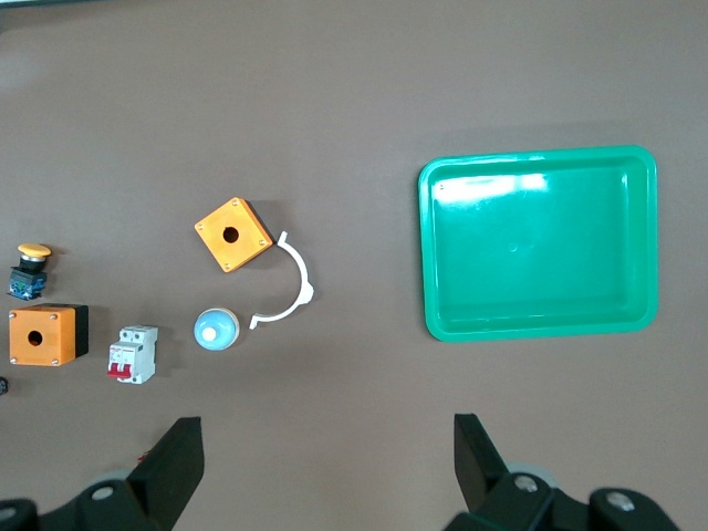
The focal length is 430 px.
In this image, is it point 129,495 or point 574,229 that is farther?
point 574,229

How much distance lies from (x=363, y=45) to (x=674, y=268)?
1.841 ft

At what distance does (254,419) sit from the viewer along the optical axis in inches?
26.04

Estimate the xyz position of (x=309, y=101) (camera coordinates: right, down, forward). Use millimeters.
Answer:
(-69, -241, 620)

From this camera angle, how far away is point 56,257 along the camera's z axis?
0.647 m

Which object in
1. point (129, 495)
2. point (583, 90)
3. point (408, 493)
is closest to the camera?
point (129, 495)

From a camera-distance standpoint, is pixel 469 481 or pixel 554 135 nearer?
pixel 469 481

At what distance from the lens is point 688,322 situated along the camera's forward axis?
634 millimetres

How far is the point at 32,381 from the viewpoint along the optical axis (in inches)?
26.13

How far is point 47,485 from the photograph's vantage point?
0.677m

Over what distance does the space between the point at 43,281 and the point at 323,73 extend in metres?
0.525

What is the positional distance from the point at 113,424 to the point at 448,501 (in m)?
0.540

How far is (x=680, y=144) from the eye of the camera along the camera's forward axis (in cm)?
61.4

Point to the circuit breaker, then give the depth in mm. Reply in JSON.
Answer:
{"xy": [133, 355], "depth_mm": 592}

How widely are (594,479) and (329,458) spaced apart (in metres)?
0.414

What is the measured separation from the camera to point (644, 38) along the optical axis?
1.978 ft

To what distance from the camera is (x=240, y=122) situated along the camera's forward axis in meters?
0.625

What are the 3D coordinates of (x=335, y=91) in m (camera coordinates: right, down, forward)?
(-0.030, -0.255, 0.618)
